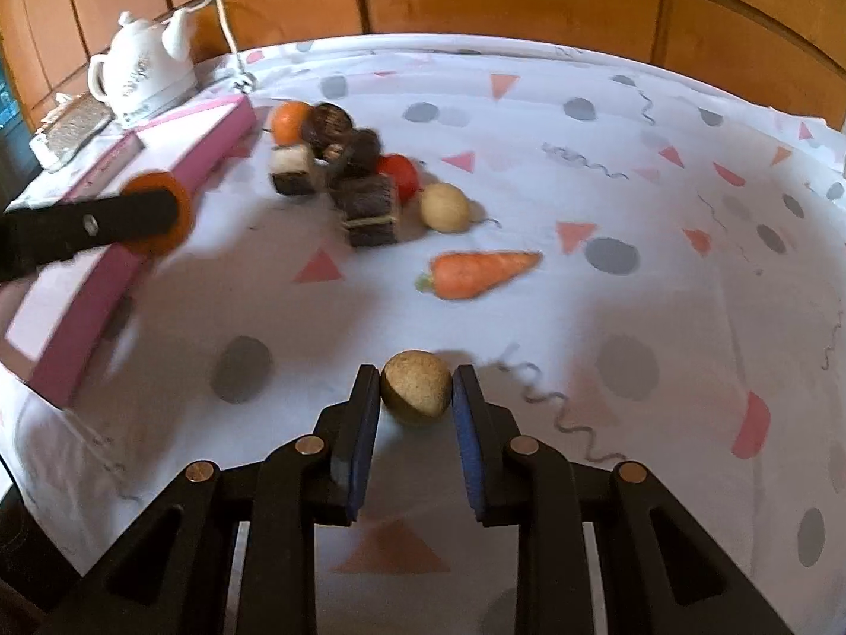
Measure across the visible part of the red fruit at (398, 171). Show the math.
Actual size ≈ 2.8 cm
Endpoints: (385, 155), (415, 193)
Apparent size = √((415 − 385)² + (193 − 155)²) = 48 px
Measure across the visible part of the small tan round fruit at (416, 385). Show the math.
Actual size ≈ 2.5 cm
Endpoints: (416, 350), (416, 425)
Apparent size = 425 − 350 = 75 px
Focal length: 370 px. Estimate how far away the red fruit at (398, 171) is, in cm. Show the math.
Depth = focal length × actual size / apparent size = 370 × 2.8 / 48 = 21.6 cm
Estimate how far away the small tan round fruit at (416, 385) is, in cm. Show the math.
Depth = focal length × actual size / apparent size = 370 × 2.5 / 75 = 12.3 cm
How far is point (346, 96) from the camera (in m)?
0.320
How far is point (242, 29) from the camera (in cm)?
43.4
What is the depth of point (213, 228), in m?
0.205
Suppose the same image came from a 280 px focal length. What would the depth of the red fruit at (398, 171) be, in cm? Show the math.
Depth = focal length × actual size / apparent size = 280 × 2.8 / 48 = 16.3 cm
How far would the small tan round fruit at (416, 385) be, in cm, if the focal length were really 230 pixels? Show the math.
Depth = focal length × actual size / apparent size = 230 × 2.5 / 75 = 7.7 cm
